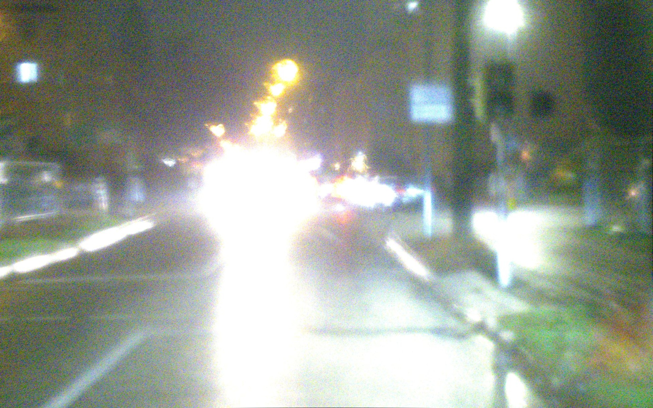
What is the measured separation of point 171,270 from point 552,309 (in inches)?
328

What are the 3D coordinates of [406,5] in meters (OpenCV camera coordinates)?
(1.77, -4.12, 24.96)

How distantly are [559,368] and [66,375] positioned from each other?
3.71 meters

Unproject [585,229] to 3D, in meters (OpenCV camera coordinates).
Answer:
(5.82, 0.66, 25.94)

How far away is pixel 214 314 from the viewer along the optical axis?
12.7m

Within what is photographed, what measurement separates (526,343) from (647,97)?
3.03m

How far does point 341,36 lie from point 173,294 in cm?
1145

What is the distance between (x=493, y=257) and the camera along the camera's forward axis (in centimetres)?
1804

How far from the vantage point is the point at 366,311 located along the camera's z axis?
508 inches

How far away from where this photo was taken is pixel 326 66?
25162 millimetres

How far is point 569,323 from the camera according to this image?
419 inches

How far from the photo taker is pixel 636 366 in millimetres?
7761

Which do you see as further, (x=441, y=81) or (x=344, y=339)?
(x=441, y=81)

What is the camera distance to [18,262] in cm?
2049

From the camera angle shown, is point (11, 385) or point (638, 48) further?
point (11, 385)

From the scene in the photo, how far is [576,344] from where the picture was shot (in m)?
9.42

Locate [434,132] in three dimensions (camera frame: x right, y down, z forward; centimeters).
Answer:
(237, -146, 2520)

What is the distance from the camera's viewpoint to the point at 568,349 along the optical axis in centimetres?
924

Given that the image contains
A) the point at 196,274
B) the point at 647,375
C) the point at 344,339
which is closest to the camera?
the point at 647,375

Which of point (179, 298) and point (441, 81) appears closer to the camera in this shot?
point (179, 298)

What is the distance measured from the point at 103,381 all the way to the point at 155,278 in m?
8.70

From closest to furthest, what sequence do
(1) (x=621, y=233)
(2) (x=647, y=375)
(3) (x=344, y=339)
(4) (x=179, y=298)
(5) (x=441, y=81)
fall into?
(2) (x=647, y=375)
(3) (x=344, y=339)
(4) (x=179, y=298)
(1) (x=621, y=233)
(5) (x=441, y=81)

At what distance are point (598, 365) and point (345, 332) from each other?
3768 mm
